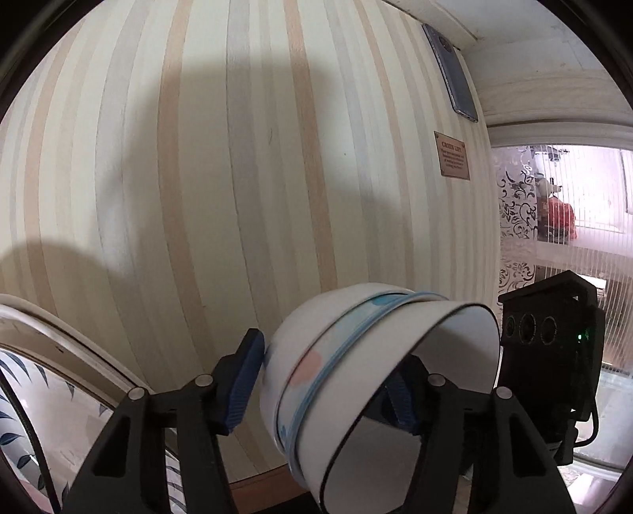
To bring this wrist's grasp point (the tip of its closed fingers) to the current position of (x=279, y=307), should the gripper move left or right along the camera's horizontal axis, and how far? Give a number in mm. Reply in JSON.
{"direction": "left", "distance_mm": 23}

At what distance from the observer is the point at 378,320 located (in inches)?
3.06

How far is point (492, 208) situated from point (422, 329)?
32.7 cm

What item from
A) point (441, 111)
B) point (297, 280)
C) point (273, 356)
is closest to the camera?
point (273, 356)

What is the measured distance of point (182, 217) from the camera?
10.5 cm

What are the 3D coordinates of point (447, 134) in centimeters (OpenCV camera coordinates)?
(13.7, -14.4, 20.4)

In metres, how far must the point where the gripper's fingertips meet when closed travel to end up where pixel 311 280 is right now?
0.032

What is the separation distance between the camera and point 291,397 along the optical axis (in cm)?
7.5

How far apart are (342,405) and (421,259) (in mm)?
168

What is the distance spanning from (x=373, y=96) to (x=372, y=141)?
0.141 ft

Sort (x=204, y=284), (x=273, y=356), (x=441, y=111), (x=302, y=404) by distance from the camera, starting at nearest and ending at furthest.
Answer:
(x=302, y=404), (x=273, y=356), (x=204, y=284), (x=441, y=111)

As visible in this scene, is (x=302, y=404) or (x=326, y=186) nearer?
(x=302, y=404)

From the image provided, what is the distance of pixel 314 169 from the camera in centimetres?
13.7

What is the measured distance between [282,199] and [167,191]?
0.207 feet

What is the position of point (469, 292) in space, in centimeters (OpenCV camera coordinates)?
(19.0, 3.0, 26.4)

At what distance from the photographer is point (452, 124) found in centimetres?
20.9

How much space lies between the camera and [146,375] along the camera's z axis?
0.102 m

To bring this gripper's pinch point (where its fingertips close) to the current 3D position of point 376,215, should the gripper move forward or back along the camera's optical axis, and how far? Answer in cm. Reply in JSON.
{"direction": "forward", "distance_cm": 3.6}

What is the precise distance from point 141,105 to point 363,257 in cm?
17.1

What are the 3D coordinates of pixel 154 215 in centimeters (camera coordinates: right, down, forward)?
(-8.1, -2.6, 9.7)

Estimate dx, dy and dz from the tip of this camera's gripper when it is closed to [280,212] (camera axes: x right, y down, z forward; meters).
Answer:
(-0.021, -0.066, 0.001)

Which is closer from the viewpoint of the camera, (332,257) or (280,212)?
(280,212)

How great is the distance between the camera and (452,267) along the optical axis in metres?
0.230

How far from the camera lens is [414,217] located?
0.616 ft

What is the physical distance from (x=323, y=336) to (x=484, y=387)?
4.37 inches

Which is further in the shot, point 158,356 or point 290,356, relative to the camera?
point 158,356

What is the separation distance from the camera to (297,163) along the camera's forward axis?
131 millimetres
